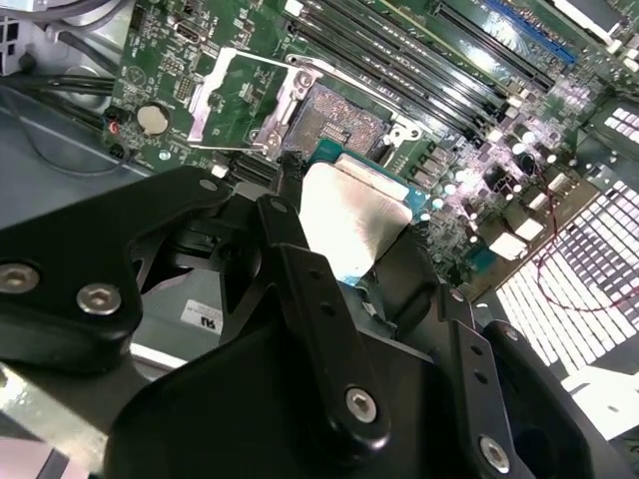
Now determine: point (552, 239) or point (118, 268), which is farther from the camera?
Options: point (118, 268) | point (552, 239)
point (552, 239)
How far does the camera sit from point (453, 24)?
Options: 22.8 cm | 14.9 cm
22.8 cm
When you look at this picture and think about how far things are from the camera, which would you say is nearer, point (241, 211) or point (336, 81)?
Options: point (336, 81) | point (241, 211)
point (241, 211)
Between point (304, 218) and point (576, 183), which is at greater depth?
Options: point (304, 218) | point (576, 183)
point (576, 183)
